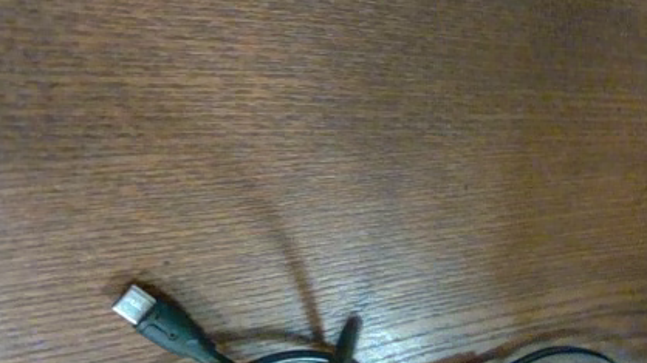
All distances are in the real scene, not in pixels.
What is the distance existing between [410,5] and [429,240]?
0.230 ft

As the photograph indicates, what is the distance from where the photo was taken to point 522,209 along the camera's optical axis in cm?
17.0

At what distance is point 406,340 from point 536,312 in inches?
2.20

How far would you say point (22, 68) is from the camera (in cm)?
11.1

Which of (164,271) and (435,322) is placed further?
(435,322)

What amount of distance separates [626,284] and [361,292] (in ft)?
0.395

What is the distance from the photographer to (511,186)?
0.166 m

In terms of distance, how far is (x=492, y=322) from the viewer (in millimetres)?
177

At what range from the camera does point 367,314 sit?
0.157m

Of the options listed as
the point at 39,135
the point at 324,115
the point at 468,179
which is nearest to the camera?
the point at 39,135

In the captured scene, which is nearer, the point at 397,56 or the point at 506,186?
the point at 397,56

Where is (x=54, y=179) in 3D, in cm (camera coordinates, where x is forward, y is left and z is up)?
(11.8, 6.2, 0.0)

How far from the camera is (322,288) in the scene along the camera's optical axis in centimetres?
14.9

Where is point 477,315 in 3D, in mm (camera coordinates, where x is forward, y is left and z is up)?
(174, -55, -48)

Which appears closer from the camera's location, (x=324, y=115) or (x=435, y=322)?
(x=324, y=115)

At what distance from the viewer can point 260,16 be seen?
126mm

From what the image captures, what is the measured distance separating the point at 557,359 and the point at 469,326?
51 millimetres

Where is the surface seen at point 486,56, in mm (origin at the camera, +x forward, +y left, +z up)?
(151, -49, 37)

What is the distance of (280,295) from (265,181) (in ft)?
0.113

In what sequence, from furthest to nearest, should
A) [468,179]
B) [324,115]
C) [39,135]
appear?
1. [468,179]
2. [324,115]
3. [39,135]

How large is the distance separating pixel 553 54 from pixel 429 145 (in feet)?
0.167

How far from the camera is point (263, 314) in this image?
144mm

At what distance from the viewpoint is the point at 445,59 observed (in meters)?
0.146
